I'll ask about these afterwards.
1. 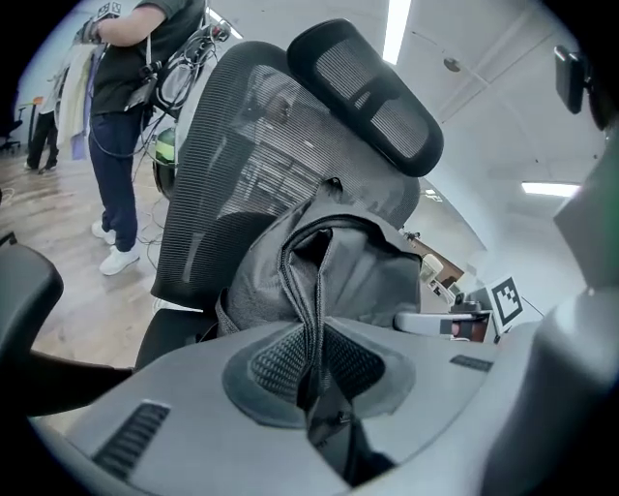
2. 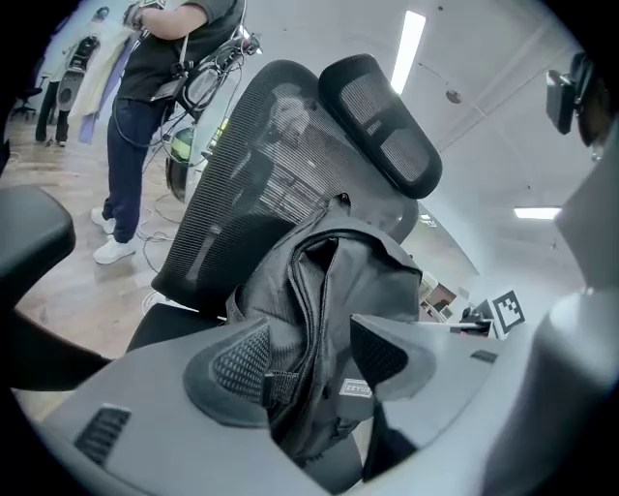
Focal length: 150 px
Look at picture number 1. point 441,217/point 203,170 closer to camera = point 203,170
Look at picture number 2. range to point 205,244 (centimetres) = 19.8
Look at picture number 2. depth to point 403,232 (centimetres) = 38.1
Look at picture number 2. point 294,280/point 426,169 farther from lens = point 426,169
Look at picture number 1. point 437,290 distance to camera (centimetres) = 277.4
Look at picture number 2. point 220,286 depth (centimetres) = 23.8
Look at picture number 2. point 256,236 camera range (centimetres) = 23.7
